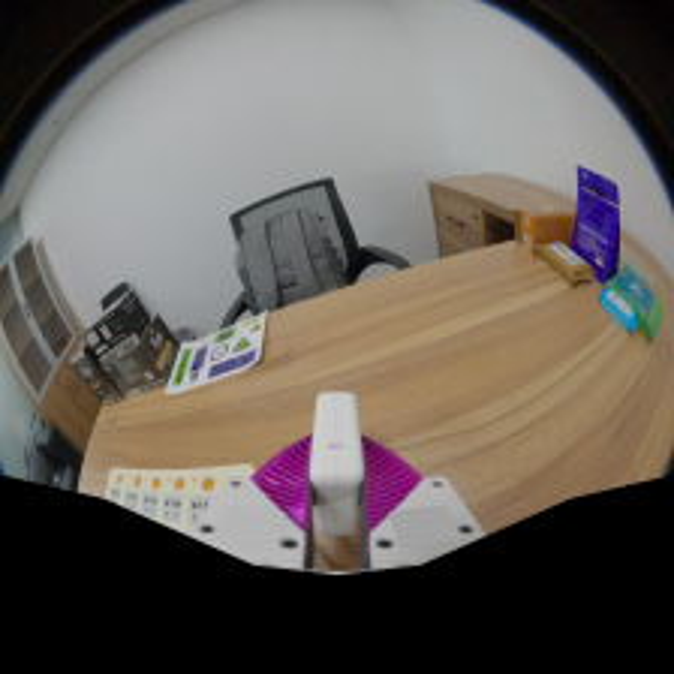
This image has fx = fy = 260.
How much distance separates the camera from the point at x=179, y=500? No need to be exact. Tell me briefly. Roughly 18 cm.
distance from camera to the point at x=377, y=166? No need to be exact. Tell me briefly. The depth is 124 cm.
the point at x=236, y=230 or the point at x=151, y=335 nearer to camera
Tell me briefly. The nearer one is the point at x=151, y=335.
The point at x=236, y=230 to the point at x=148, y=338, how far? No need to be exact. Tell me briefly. Best guess: 63 cm.
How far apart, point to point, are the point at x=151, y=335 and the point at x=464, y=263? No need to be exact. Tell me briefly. They're about 55 cm apart.
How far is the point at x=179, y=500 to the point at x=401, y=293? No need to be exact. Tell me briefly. Straight line: 39 cm.
